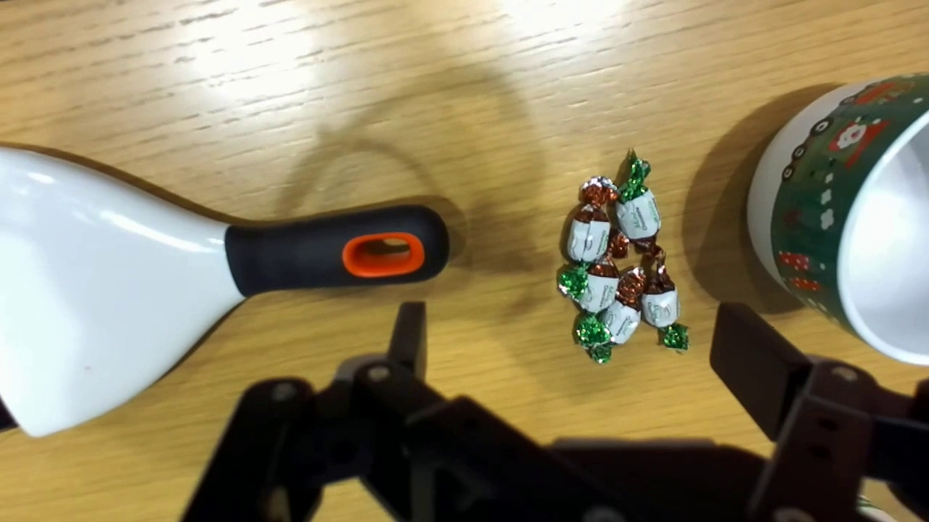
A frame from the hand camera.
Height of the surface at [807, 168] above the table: 5.4 cm
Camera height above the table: 26.7 cm
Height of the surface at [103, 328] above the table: 2.8 cm
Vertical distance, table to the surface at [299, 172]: 0.0 cm
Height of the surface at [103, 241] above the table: 2.8 cm
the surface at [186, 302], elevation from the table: 2.7 cm
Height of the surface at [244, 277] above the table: 2.9 cm
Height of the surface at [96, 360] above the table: 2.8 cm
